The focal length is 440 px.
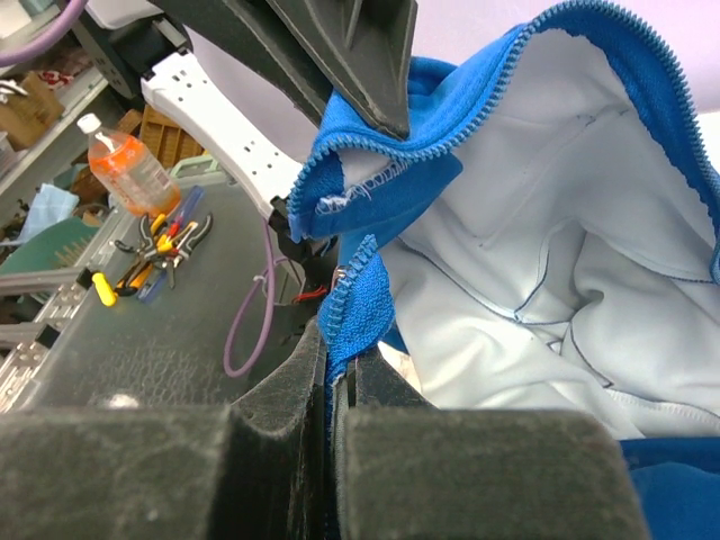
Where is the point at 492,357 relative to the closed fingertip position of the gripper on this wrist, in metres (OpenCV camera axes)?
(0.116, 0.053, 0.230)

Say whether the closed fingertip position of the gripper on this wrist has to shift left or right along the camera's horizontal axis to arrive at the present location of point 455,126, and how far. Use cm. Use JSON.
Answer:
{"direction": "right", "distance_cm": 3.2}

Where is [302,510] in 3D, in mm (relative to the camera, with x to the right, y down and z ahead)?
(-10, 40, 73)

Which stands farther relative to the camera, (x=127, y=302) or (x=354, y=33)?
(x=127, y=302)

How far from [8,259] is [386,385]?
146.0 centimetres

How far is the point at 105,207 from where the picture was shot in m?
2.17

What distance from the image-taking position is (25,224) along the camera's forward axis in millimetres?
2006

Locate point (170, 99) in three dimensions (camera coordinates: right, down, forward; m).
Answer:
(-0.201, -0.181, 0.456)

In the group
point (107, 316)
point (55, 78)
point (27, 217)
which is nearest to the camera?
point (107, 316)

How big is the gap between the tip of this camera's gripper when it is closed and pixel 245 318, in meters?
0.48

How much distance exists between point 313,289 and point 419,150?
471mm

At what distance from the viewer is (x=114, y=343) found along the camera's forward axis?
25.63 inches

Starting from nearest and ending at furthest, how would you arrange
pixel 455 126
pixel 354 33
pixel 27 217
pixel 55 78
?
1. pixel 455 126
2. pixel 354 33
3. pixel 27 217
4. pixel 55 78

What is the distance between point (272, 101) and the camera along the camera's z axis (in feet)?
2.43

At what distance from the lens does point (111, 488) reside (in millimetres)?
30

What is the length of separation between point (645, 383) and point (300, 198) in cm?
32.7

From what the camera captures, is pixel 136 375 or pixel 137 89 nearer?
pixel 137 89

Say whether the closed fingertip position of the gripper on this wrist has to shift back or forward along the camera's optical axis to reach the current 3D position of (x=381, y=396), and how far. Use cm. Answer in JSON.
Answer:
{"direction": "back", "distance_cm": 6.6}

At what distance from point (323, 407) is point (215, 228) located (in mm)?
708

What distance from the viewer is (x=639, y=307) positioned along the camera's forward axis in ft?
1.10

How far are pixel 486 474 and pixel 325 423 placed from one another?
0.08 metres

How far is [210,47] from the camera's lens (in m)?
0.67

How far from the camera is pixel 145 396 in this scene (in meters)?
0.57

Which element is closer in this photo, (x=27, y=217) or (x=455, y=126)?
(x=455, y=126)

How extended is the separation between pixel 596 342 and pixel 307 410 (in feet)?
1.08

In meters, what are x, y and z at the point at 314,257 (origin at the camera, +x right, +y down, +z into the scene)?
(-0.059, -0.020, 0.533)

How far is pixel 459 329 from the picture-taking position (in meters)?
0.39
